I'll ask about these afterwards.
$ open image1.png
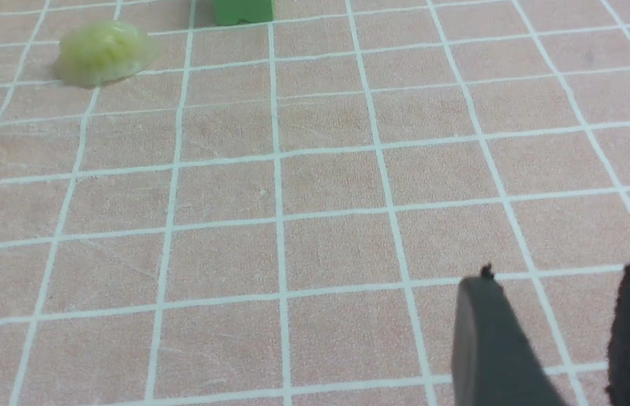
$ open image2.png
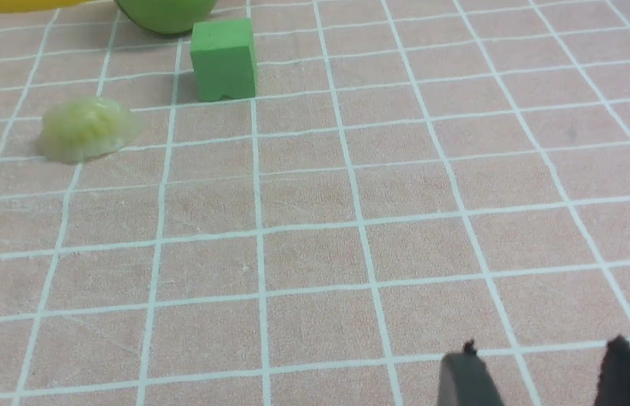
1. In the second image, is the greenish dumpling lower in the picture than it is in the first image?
Yes
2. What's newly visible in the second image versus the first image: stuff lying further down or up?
Up
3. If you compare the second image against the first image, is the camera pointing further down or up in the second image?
Up
